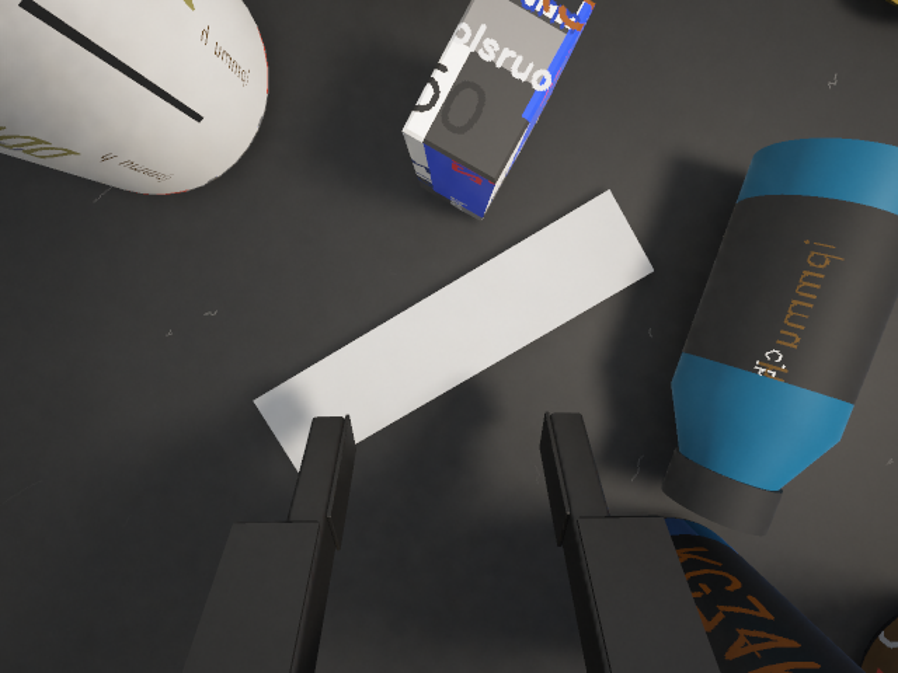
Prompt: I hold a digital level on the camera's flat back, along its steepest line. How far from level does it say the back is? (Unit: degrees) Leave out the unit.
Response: 5

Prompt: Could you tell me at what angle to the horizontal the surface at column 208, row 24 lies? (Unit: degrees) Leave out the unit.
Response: 90

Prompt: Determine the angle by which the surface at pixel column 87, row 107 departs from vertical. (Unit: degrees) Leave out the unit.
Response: 0

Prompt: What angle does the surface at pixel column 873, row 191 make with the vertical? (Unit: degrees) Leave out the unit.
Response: 79

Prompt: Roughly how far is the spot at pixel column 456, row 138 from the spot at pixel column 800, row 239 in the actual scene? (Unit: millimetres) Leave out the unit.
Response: 92

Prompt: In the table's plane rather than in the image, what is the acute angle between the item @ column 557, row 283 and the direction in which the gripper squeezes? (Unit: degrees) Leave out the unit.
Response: 30

